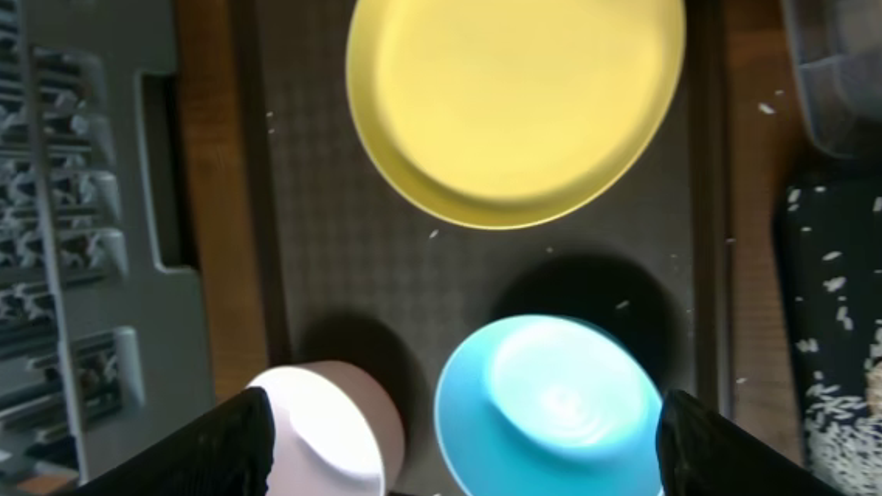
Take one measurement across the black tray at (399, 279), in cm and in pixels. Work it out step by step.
True size ≈ 28.5 cm
Opposite edges: (277, 252), (724, 242)
Apparent size = √((724 - 277)² + (252 - 242)²) = 447 px
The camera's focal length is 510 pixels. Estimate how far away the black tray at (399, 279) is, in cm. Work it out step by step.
Distance = focal length × true size / apparent size = 510 × 28.5 / 447 = 32.5 cm
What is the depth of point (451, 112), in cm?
29.5
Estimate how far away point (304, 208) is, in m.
0.349
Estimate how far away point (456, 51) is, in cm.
28.9
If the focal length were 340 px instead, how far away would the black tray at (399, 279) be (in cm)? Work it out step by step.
Distance = focal length × true size / apparent size = 340 × 28.5 / 447 = 21.7 cm
